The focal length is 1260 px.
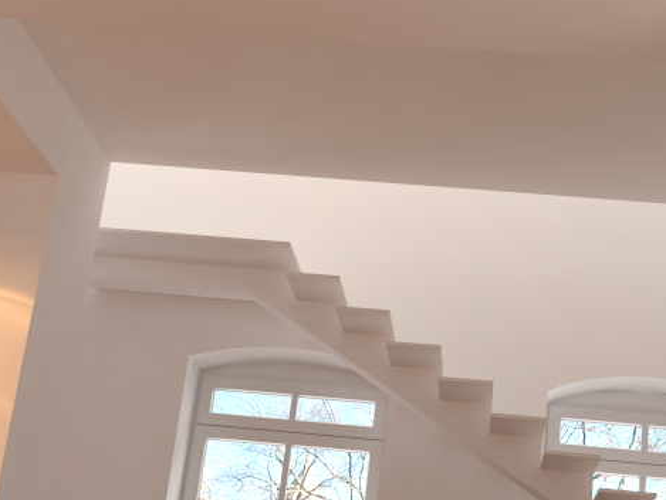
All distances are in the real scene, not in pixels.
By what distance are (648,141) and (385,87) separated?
133cm

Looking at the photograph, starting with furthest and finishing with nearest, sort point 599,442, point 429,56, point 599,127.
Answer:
point 599,442
point 599,127
point 429,56

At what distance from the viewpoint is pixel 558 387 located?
25.5ft

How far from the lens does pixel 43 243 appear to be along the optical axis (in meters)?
6.37

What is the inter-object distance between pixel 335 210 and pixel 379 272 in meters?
0.52

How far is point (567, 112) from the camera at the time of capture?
19.7 ft

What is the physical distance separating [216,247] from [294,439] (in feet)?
5.20

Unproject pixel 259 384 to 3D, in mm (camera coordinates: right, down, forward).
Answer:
(-485, 887, 8330)

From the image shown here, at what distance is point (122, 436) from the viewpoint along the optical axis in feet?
26.1

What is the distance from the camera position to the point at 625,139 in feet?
20.3

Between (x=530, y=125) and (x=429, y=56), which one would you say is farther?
(x=530, y=125)

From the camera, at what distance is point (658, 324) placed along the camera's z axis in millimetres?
7838

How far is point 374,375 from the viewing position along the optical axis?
7.23m

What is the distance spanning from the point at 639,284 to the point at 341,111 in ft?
8.81

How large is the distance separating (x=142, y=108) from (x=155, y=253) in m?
1.19

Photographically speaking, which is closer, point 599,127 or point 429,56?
point 429,56

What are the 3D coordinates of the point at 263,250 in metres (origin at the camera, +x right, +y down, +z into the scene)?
(-0.39, 0.01, 7.22)

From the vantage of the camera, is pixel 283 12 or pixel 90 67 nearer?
pixel 283 12

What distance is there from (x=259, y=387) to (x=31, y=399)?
7.39 ft

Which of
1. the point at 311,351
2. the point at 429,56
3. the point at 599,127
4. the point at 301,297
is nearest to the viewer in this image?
the point at 429,56

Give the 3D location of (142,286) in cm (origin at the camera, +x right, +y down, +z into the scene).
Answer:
(-114, 22, 770)

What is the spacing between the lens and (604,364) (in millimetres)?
7784

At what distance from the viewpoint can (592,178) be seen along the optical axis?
6641 millimetres
